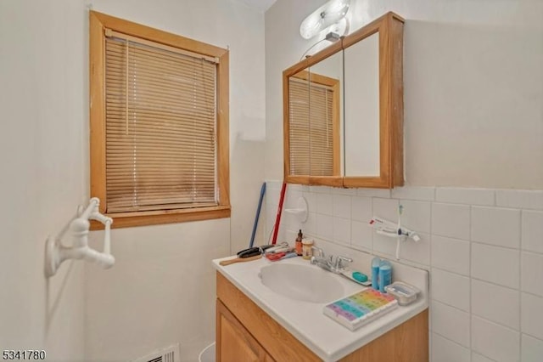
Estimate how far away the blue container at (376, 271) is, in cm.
102.1
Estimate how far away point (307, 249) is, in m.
1.39
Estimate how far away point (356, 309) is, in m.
0.84
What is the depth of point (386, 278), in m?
1.00
